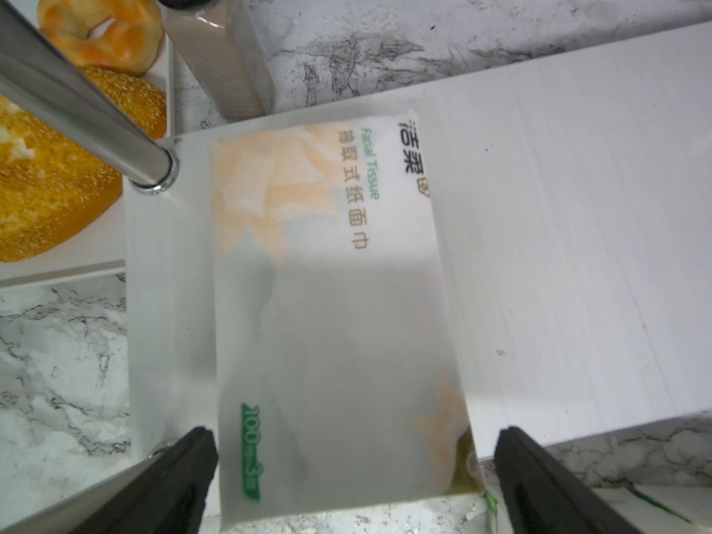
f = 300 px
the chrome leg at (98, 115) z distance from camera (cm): 12.2
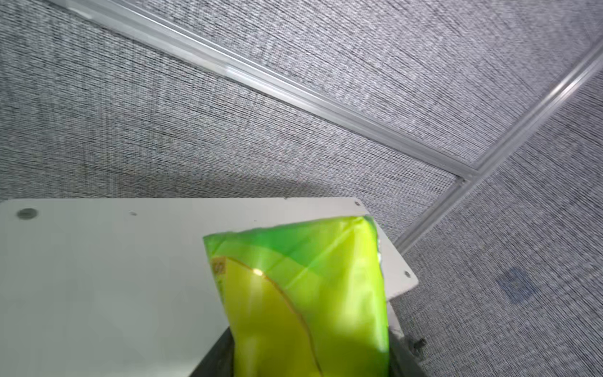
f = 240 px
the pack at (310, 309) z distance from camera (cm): 7.0
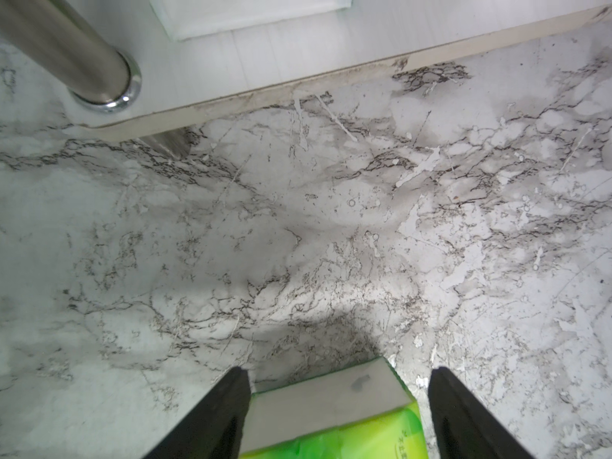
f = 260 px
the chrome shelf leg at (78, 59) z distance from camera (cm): 10.7
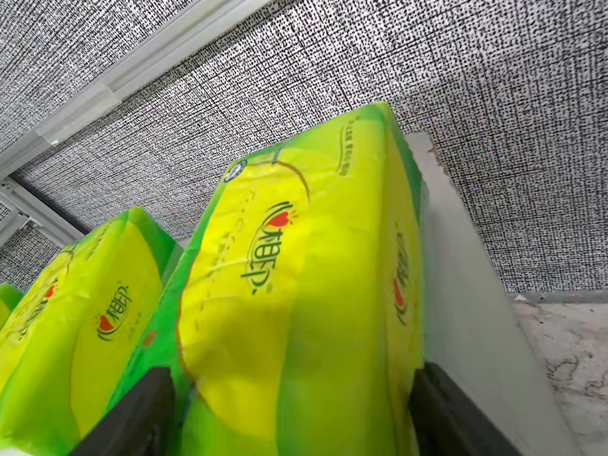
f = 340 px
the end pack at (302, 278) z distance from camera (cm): 9.9
